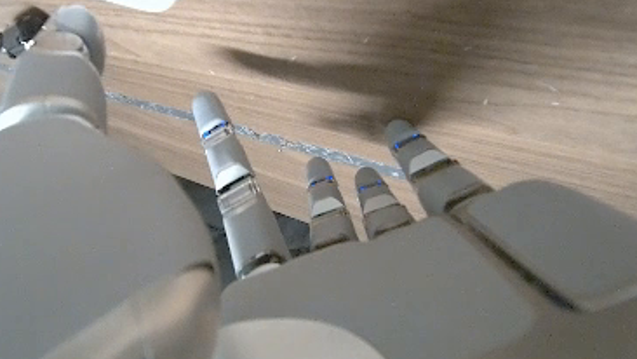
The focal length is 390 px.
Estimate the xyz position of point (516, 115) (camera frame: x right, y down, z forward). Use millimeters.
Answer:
(75, -24, 165)

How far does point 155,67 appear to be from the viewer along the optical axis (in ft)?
0.789

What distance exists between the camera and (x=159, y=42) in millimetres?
209

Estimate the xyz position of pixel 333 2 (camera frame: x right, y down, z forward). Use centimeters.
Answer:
(0.5, -5.9, 13.8)

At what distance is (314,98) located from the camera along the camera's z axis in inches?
8.14

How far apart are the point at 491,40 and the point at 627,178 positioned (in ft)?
0.301

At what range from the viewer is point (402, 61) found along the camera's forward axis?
0.512 ft

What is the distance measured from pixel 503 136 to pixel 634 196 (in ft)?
0.194

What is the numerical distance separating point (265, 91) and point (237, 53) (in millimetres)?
32

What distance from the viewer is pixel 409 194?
0.930 feet

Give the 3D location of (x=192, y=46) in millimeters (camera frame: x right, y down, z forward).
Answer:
(-70, -67, 200)

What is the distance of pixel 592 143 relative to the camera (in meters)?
0.165

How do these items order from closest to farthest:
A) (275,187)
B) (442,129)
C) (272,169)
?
(442,129), (272,169), (275,187)

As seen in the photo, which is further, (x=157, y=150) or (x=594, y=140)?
(x=157, y=150)

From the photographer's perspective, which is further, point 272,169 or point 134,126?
point 134,126

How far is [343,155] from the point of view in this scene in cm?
26.5

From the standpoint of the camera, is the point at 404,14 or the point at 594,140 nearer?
the point at 404,14

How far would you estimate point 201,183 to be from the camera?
595 mm

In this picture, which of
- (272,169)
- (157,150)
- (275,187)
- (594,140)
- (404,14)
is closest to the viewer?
(404,14)

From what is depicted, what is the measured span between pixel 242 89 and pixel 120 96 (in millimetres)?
176

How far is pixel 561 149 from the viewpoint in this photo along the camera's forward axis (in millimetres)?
175

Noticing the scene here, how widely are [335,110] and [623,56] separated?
0.386ft
